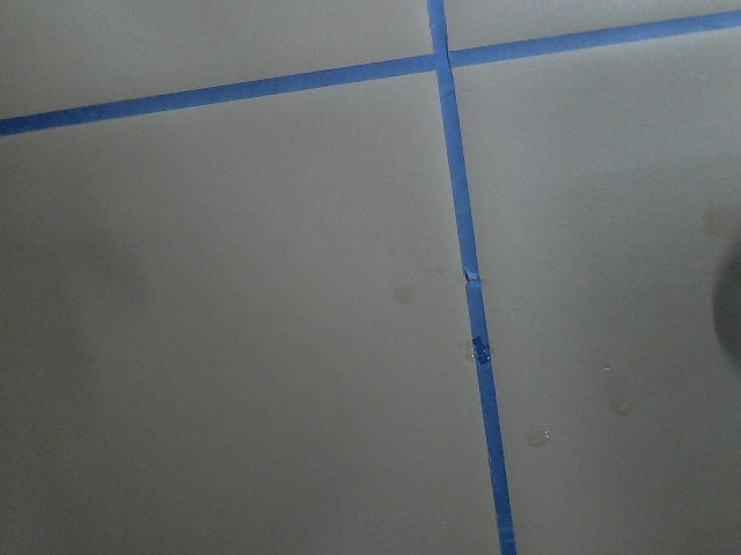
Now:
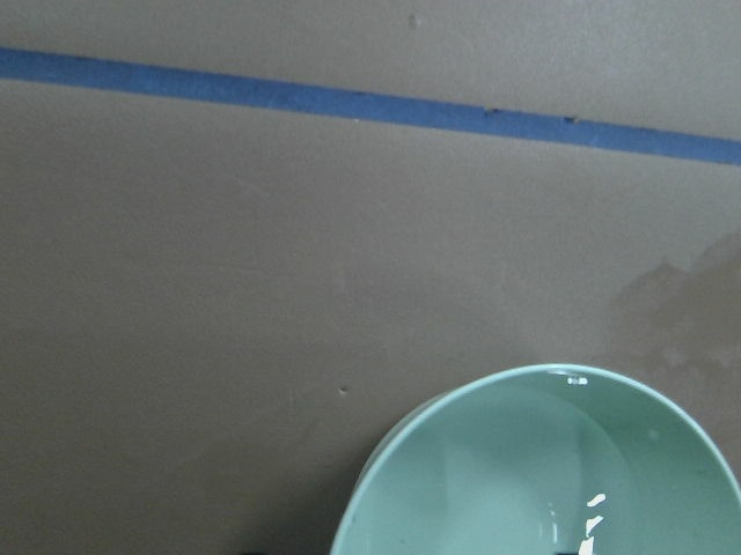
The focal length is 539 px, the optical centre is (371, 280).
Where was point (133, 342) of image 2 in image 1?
[662, 170]
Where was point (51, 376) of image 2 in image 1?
[627, 193]
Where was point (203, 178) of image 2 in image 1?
[679, 79]
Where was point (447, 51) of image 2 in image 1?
out of view
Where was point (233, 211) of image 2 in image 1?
[697, 92]
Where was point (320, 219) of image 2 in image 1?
out of view
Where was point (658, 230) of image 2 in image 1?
out of view
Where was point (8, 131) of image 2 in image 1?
[583, 78]
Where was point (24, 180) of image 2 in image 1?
[596, 101]
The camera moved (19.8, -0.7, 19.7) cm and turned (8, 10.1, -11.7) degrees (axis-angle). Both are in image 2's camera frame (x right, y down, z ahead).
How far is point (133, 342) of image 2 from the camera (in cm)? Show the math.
Match in image 1: (662, 170)
Lens distortion: small
Without the rotation = (662, 170) rotated by (-8, -10.1, 11.7) degrees = (554, 298)
Shift in x = 554 - 133 = 421 px
Pixels from centre = 554 - 371 = 183 px
Depth = (focal length * move right - pixels from centre * move ahead) / shift = (539 * 19.8 - 183 * 19.7) / 421 = (10672.2 - 3605.1) / 421 = 7067.1 / 421 = 16.8 cm
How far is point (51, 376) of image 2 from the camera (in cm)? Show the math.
Match in image 1: (627, 193)
Lens distortion: small
Without the rotation = (627, 193) rotated by (-8, -10.1, 11.7) degrees = (522, 312)
Shift in x = 522 - 51 = 471 px
Pixels from centre = 522 - 371 = 151 px
Depth = (focal length * move right - pixels from centre * move ahead) / shift = (539 * 19.8 - 151 * 19.7) / 471 = (10672.2 - 2974.7) / 471 = 7697.5 / 471 = 16.3 cm
